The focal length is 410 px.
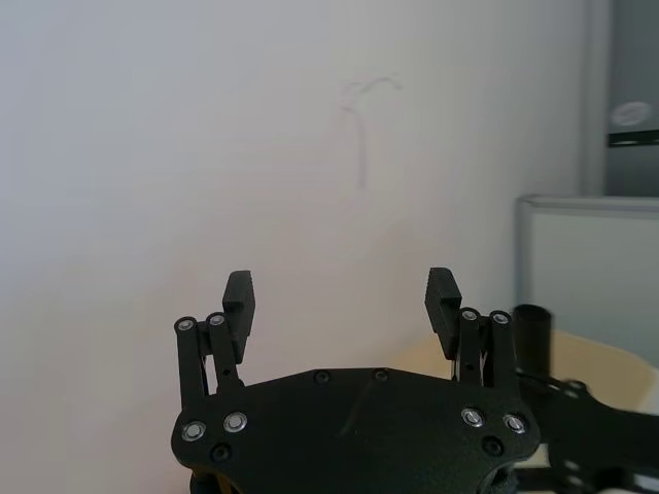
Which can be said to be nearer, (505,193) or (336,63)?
(336,63)

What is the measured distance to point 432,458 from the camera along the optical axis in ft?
0.328

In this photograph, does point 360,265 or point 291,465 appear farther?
point 360,265

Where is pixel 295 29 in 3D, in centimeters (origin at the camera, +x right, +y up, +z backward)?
(-3.8, 24.6, -45.2)

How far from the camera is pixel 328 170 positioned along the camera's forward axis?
1.725ft

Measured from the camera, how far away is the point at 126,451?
0.404 m

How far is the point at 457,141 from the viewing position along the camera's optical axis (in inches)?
26.82

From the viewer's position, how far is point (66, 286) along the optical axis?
1.179ft

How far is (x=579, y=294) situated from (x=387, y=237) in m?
0.478

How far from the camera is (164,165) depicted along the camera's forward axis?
15.50 inches

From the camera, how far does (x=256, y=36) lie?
42.7 centimetres

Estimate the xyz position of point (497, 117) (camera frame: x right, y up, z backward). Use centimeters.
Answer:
(31.1, 24.1, -74.1)

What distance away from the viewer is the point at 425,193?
0.656 meters

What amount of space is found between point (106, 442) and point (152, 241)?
20.1 cm

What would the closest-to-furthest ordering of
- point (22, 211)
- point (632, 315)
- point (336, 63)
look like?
point (22, 211) < point (336, 63) < point (632, 315)

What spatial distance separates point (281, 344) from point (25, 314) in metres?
0.275

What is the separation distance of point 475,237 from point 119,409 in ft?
2.079
